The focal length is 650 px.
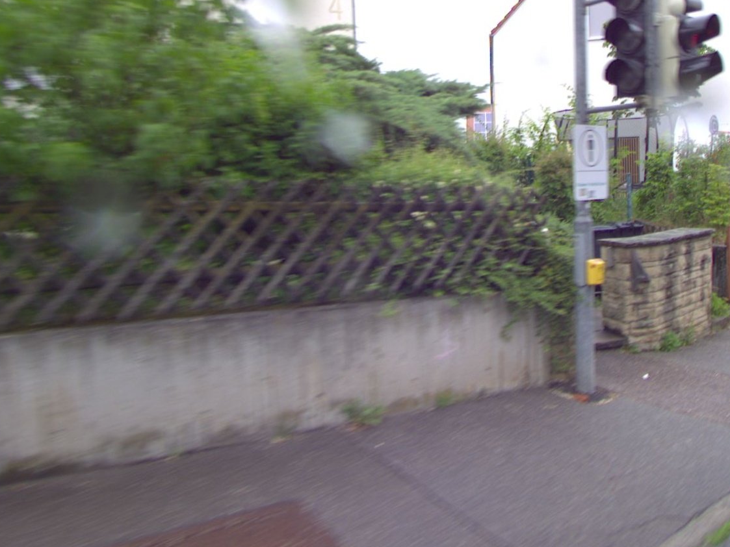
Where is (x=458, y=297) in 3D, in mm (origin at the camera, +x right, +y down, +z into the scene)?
(717, 177, 4881)

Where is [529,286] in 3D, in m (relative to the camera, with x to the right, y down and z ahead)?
(1.36, 0.11, 5.24)

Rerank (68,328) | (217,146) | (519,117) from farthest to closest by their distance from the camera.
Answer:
(519,117) > (217,146) > (68,328)

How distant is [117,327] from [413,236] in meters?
1.99

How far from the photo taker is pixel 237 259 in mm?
4697

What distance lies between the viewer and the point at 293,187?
4.76 m

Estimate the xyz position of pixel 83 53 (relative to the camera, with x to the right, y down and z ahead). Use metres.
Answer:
(-1.58, -1.20, 3.75)

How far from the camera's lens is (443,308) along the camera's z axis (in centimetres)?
480

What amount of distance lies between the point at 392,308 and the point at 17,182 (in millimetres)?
2324

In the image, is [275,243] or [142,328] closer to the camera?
[142,328]

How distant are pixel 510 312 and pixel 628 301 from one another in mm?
2447

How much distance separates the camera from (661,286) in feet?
23.0

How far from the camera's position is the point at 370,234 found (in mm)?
5133

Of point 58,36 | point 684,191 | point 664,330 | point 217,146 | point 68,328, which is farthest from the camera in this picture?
point 684,191

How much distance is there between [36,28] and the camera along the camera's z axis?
353cm

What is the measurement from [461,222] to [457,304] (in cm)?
61

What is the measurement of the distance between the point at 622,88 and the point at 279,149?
2.54m

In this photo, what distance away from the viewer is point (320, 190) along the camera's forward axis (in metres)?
4.35

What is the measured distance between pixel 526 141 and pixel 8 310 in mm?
21283

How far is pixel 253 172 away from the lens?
471 centimetres

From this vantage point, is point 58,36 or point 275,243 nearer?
point 58,36

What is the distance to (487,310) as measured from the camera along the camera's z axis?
511cm

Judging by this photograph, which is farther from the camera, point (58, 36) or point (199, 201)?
point (199, 201)
